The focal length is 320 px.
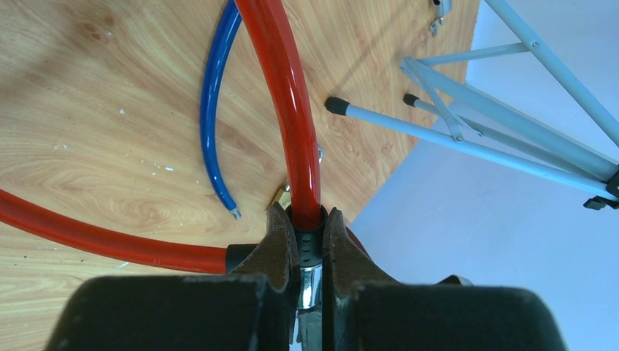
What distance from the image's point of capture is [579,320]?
65.5 centimetres

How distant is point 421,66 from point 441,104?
6.9cm

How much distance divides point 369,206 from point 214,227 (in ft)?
1.80

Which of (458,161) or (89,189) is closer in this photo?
(89,189)

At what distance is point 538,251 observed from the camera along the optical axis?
709 mm

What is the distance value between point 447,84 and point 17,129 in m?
0.41

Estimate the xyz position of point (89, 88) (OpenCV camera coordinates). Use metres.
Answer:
(-0.137, -0.054, 0.189)

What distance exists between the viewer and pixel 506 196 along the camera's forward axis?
75.9 centimetres

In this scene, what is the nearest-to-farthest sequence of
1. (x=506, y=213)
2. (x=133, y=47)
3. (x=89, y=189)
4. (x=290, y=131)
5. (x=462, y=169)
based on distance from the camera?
1. (x=290, y=131)
2. (x=133, y=47)
3. (x=89, y=189)
4. (x=506, y=213)
5. (x=462, y=169)

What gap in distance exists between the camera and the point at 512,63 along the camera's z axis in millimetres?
652

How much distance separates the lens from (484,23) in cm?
60.6

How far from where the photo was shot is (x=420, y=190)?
2.705 feet

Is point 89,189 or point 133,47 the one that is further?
point 89,189

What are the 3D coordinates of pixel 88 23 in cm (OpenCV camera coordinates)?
(-12.3, -8.4, 17.0)

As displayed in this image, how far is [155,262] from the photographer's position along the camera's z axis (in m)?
0.15

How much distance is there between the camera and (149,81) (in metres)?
0.21

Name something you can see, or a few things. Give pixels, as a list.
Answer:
- black collar (306, 245)
- red cable (281, 88)

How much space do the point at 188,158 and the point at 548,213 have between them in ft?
2.60
